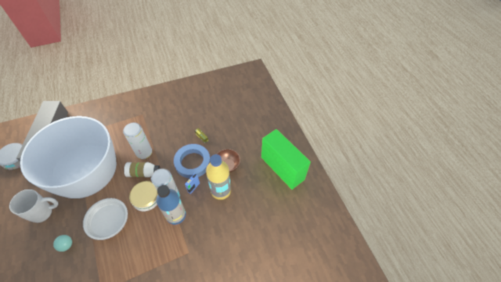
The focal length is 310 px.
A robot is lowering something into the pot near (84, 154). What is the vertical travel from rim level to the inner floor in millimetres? 116
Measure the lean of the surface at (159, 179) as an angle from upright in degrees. 88
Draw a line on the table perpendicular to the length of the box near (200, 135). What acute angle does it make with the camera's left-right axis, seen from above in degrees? 43
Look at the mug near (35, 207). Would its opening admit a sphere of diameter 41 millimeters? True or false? True.
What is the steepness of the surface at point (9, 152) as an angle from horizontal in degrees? 0
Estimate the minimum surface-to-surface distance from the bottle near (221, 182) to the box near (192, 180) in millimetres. 40
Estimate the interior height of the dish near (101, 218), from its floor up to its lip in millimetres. 17
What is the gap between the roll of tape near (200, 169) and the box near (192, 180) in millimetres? 15
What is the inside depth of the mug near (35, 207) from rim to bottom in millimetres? 81
